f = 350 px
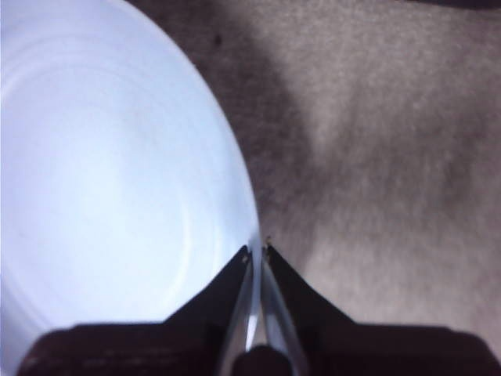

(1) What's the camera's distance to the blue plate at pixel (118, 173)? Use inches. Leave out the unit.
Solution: 6.3
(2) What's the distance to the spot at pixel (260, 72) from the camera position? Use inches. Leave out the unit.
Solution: 5.4
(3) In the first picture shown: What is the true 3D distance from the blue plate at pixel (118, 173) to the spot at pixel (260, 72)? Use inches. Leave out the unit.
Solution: 3.1
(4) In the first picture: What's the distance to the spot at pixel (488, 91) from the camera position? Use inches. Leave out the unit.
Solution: 4.5
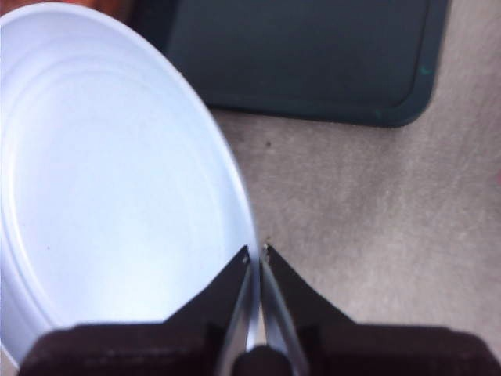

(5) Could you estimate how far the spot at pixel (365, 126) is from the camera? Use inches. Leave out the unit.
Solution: 10.1
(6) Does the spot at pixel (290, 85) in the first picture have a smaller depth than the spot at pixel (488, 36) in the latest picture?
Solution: yep
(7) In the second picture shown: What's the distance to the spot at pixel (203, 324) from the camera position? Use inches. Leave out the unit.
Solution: 2.3
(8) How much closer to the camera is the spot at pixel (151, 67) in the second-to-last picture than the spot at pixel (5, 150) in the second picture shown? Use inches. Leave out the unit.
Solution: 1.6
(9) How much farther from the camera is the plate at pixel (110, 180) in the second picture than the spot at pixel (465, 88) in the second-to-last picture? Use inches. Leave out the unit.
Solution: 2.0
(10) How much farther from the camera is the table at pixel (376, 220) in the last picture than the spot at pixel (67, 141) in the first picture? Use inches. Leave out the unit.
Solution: 3.2
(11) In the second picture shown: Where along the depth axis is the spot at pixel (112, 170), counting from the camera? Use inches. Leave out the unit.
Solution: 6.5
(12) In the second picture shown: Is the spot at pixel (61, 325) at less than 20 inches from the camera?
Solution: yep
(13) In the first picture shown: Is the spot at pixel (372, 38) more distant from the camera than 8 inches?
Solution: nope
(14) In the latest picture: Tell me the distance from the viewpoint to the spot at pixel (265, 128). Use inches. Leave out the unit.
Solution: 11.0
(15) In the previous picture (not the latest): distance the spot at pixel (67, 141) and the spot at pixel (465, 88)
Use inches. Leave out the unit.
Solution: 6.4
